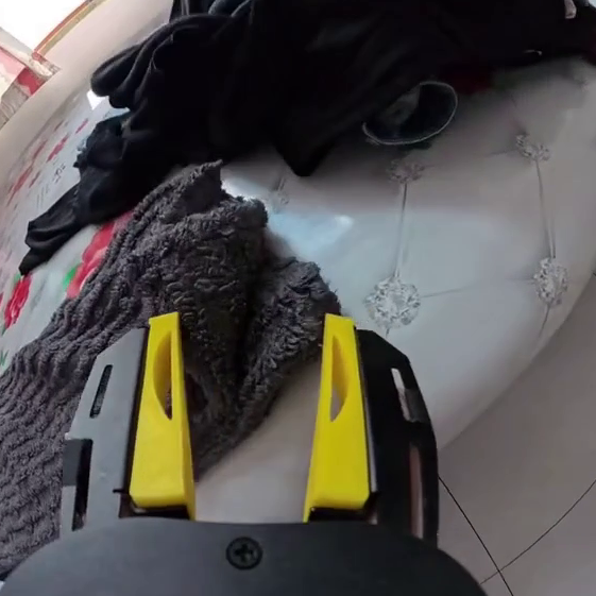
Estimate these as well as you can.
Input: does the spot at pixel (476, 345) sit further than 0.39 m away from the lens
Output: no
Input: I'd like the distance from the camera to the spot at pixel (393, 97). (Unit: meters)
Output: 0.222 m
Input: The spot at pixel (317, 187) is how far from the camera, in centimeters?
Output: 30.7 cm
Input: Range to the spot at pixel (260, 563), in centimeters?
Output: 4.0 cm
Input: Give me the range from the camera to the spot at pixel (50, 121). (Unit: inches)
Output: 50.6 in
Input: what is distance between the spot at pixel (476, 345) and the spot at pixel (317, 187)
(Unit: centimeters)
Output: 21.0 cm
